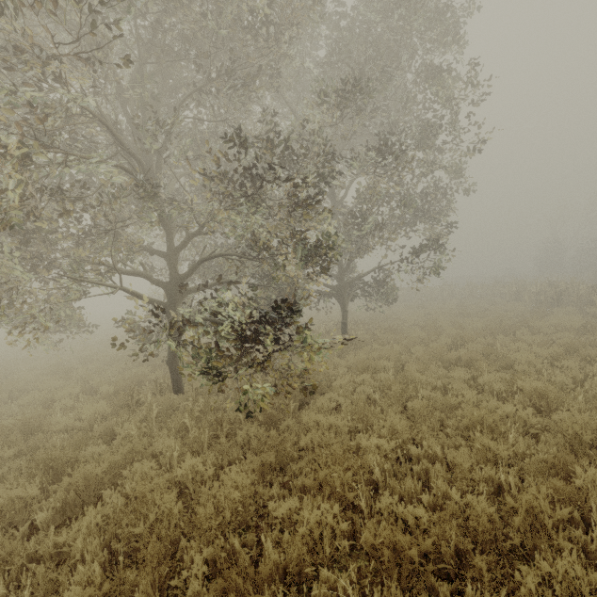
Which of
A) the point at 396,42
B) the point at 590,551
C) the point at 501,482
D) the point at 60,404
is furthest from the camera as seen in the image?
the point at 396,42

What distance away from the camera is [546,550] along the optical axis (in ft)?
9.95

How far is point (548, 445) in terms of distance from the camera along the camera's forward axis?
490 cm

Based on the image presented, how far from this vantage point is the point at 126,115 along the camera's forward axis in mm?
8022

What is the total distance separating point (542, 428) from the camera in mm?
5391

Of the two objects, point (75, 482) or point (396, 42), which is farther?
point (396, 42)

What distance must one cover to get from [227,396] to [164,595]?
17.1ft

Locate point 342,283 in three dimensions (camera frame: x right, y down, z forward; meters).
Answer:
(1.95, -0.64, 13.41)

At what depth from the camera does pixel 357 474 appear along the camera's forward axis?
14.7 feet

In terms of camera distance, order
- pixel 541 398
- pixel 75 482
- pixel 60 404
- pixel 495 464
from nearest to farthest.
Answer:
pixel 75 482
pixel 495 464
pixel 541 398
pixel 60 404

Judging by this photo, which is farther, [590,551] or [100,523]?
[100,523]

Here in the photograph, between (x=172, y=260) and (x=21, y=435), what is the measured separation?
5028 millimetres

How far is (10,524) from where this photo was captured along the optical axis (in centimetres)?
435

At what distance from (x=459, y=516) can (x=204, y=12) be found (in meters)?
9.92

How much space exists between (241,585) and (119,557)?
1757mm

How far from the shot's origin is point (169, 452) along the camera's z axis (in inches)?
210

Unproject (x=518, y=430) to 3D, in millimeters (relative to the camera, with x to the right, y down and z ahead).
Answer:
(3907, 2354, 5348)

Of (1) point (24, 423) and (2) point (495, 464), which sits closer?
(2) point (495, 464)

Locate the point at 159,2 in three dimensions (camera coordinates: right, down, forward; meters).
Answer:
(-2.87, -6.12, 6.24)

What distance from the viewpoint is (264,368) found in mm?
5140

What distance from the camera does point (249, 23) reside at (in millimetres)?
6611

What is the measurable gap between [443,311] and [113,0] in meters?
20.2

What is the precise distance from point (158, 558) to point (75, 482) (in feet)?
7.20
